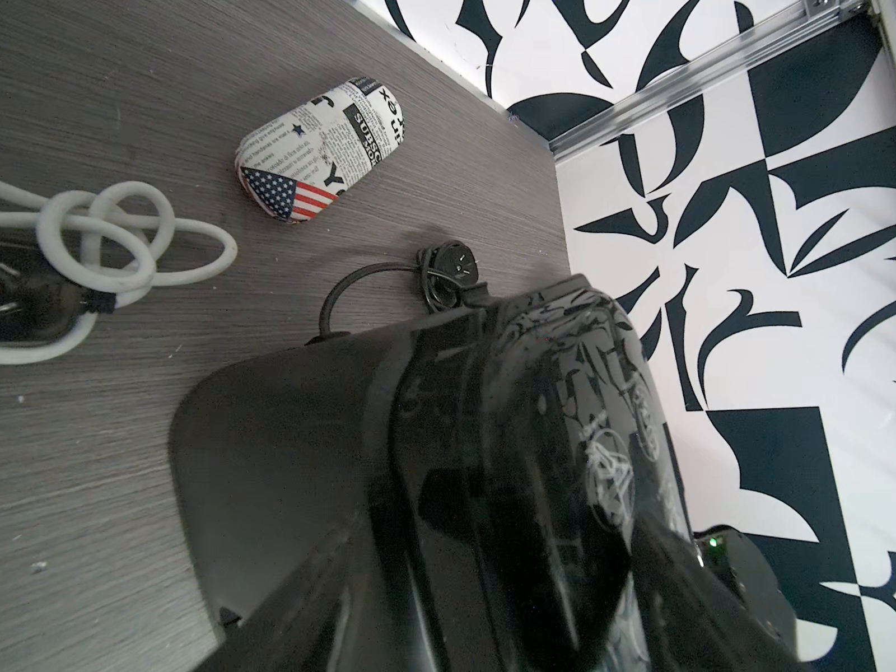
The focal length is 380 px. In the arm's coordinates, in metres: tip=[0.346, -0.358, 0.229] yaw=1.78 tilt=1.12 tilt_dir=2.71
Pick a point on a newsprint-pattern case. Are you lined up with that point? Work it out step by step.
Newsprint-pattern case: at (321, 150)
Where the gripper would land if lowered straight down: (208, 496)
Gap right in the picture ~ 0.011 m
Gap up in the picture ~ 0.220 m
Picture right, in the arm's axes = (cos(yaw), sin(yaw)) = (cos(1.78), sin(1.78)) = (-0.208, 0.978)
Picture up, in the arm's axes = (-sin(yaw), cos(yaw)) = (-0.978, -0.208)
Move = gap right * picture right + gap up * picture up = 0.011 * (-0.208, 0.978) + 0.220 * (-0.978, -0.208) = (-0.217, -0.035) m
New position = tip + move = (0.346, -0.358) + (-0.217, -0.035) = (0.129, -0.393) m
Distance to move = sqrt((-0.217)**2 + (-0.035)**2) = 0.220 m
Lined up (within 0.02 m)? 0.220 >= 0.02, so no
